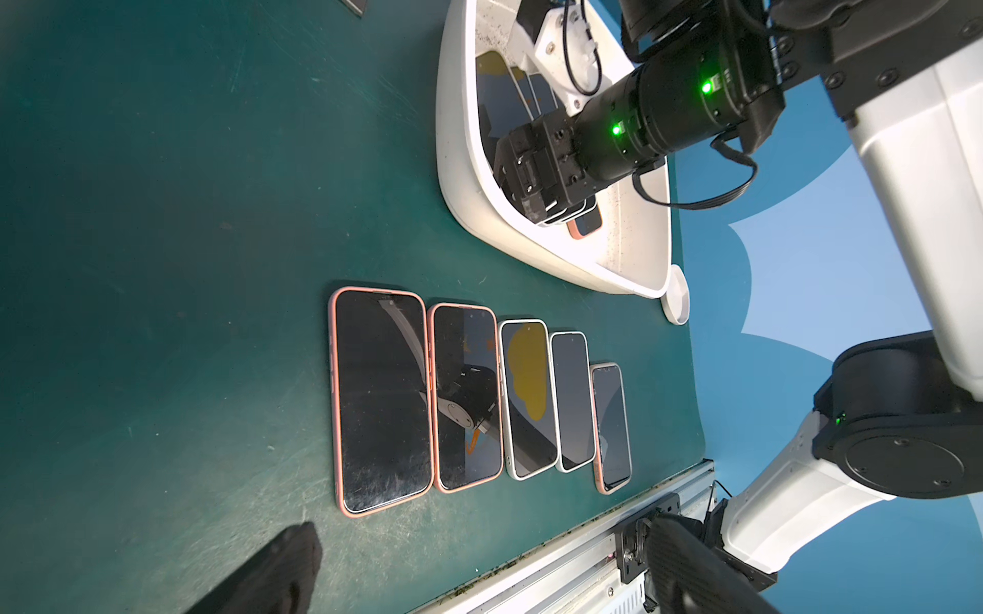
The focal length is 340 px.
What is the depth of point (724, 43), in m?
0.173
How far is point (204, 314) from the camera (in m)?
0.194
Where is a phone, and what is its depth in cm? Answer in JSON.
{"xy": [377, 321], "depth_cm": 25.4}
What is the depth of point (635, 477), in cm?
49.2
